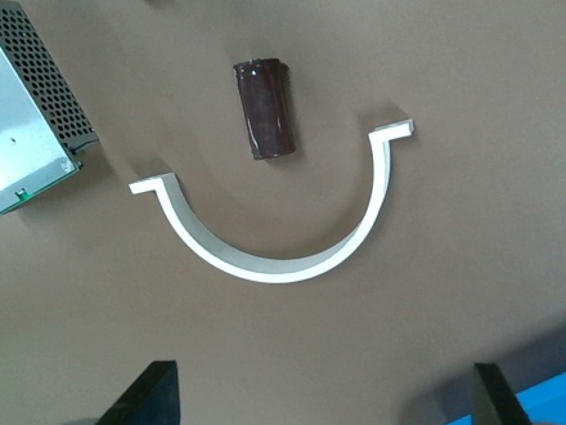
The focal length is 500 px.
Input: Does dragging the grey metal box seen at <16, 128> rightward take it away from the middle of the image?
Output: no
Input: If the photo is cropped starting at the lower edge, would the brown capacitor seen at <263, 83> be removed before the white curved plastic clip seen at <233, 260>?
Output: no
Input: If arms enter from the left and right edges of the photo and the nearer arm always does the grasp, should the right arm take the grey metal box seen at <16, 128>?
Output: no
